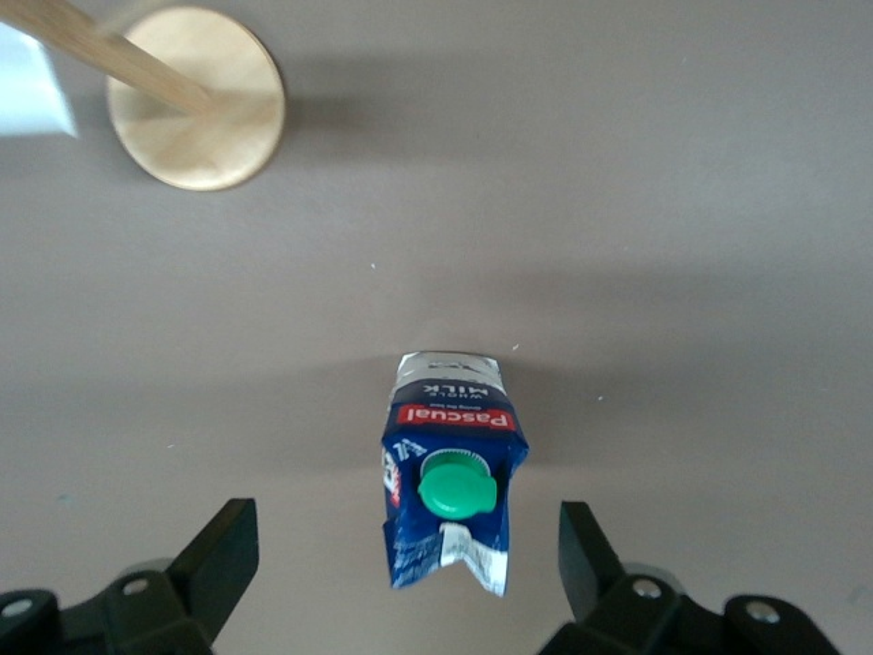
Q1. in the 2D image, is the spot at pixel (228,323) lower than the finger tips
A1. No.

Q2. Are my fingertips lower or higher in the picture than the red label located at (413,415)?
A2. Lower.

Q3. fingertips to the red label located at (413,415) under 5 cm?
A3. No.

